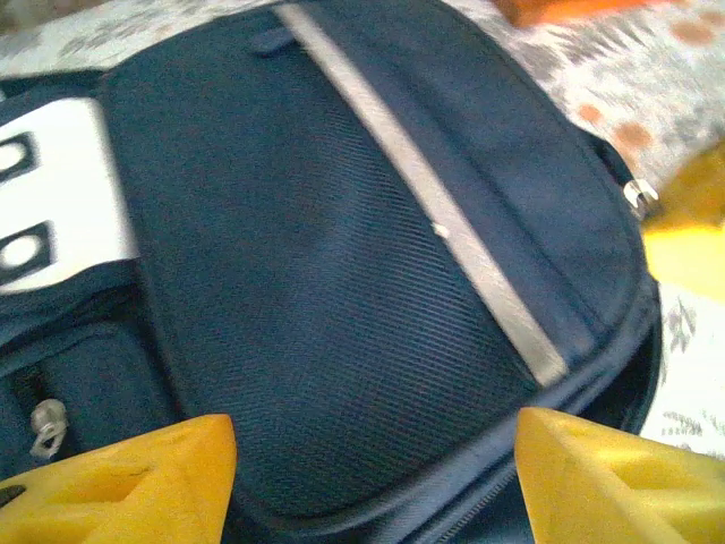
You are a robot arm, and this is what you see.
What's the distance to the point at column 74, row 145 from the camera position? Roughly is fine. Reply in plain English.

The depth of the point at column 74, row 145 is 21 centimeters.

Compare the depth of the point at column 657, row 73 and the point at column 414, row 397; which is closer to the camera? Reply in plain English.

In the depth comparison of the point at column 657, row 73 and the point at column 414, row 397, the closer one is the point at column 414, row 397.

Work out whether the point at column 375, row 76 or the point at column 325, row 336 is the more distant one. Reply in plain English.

Seen from the camera, of the point at column 375, row 76 and the point at column 325, row 336 the further one is the point at column 375, row 76.

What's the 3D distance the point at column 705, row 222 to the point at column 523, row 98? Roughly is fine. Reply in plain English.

Going straight from the point at column 705, row 222 to the point at column 523, row 98 covers 7 centimeters.

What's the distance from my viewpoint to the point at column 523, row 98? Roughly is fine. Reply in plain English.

The distance from the camera to the point at column 523, row 98 is 16 centimeters.

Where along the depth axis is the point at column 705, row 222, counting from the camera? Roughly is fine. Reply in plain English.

The point at column 705, row 222 sits 13 centimeters from the camera.

